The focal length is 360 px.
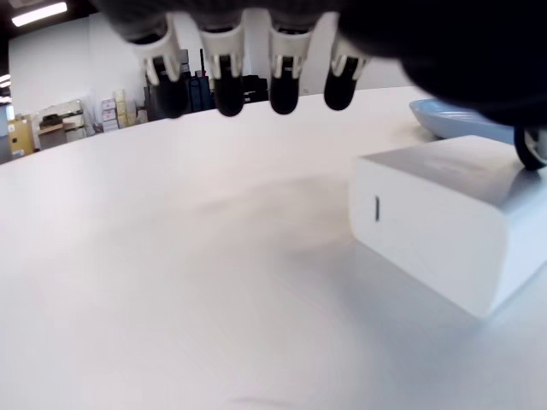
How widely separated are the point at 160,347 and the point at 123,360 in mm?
10

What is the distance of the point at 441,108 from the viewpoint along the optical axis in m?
0.29

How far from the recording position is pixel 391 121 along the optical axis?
0.33 meters

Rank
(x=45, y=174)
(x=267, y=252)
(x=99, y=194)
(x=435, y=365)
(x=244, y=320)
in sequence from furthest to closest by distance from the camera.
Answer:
(x=45, y=174) → (x=99, y=194) → (x=267, y=252) → (x=244, y=320) → (x=435, y=365)

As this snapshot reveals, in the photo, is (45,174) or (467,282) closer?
(467,282)

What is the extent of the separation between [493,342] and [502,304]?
16 mm

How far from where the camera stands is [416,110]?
23.2 centimetres

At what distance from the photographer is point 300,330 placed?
8.0cm

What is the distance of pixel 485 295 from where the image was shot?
2.85 inches

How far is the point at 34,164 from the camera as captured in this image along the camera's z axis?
1.173 ft

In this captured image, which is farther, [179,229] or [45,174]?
[45,174]

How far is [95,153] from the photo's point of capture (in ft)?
1.15

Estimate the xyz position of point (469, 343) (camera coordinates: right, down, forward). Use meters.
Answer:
(0.044, 0.032, 0.065)

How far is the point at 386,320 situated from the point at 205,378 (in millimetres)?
44

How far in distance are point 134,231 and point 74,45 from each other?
617.8cm

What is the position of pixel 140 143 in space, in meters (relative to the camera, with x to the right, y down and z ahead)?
(-0.144, -0.066, 0.364)

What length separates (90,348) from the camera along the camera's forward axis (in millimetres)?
76
